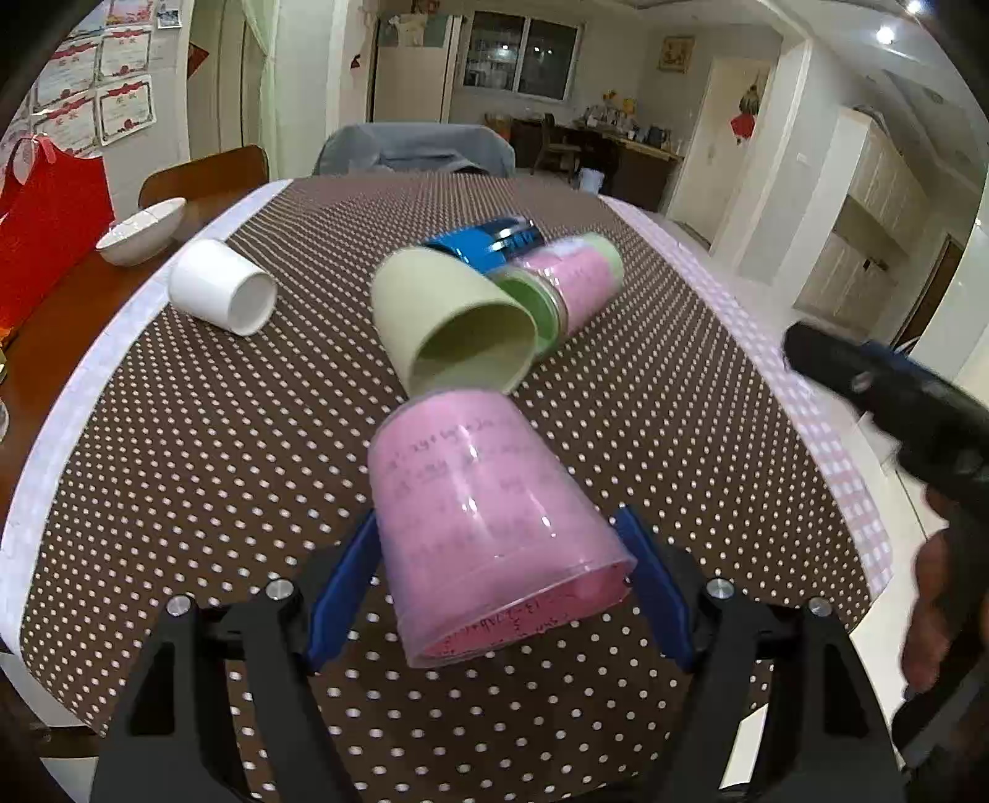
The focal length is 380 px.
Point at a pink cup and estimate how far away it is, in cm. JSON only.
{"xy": [496, 547], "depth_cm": 7.8}
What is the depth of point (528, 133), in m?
3.553
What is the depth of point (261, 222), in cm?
40.9
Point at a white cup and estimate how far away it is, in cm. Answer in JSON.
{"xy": [221, 288], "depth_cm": 21.3}
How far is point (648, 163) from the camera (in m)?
3.045
